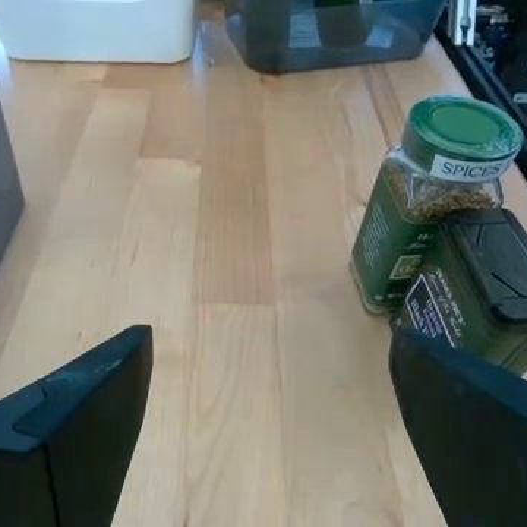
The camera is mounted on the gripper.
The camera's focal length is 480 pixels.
### Which side should the gripper move toward to decrease its distance from the green lid @ (x=464, y=138)?
right

### If the goal is to move the gripper away from the green-lidded spice jar @ (x=441, y=170), is the correct sideways direction left or right?
left

